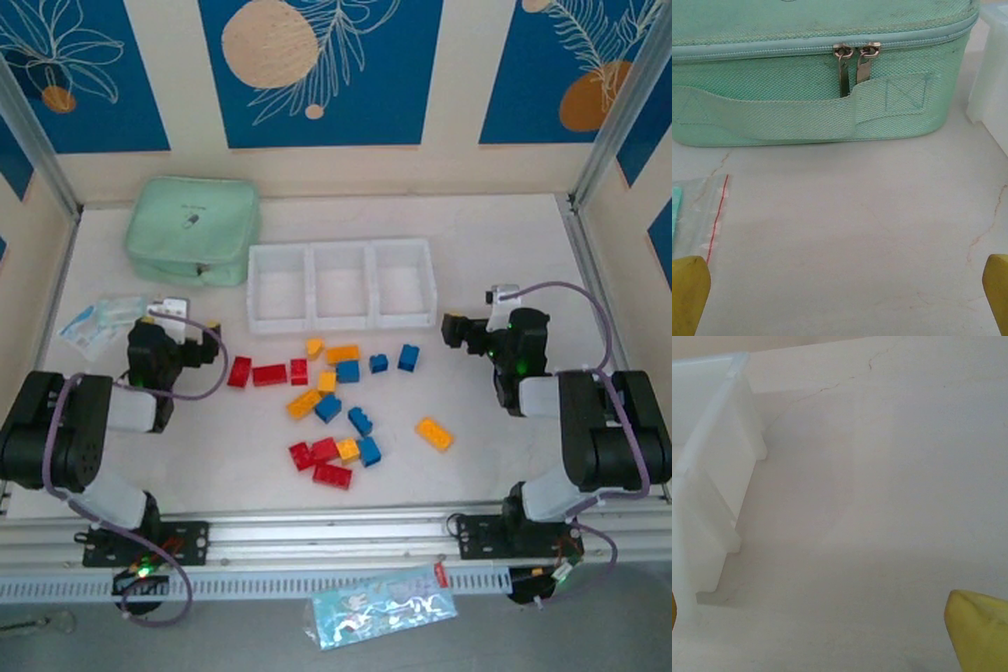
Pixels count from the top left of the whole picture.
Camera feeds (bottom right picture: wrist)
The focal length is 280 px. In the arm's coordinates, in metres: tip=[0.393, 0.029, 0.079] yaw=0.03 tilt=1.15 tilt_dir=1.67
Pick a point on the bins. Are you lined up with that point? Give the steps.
Bins: at (703, 497)
Spot straight below the gripper: (830, 645)
Gap right in the picture ≈ -0.058 m
Gap up in the picture ≈ 0.061 m
Picture right, in the arm's axes = (cos(yaw), sin(yaw)) = (cos(0.03), sin(0.03)) = (1.000, 0.030)
Picture up, in the arm's axes = (-sin(yaw), cos(yaw)) = (-0.030, 1.000)
Move = gap right × picture right + gap up × picture up = -0.058 × (1.000, 0.030) + 0.061 × (-0.030, 1.000) = (-0.060, 0.059) m
New position = tip + move = (0.393, 0.029) + (-0.060, 0.059) = (0.333, 0.088) m
Length of the move = √((-0.060)² + 0.059²) = 0.084 m
Lined up (within 0.02 m)? 0.084 ≥ 0.02, so no
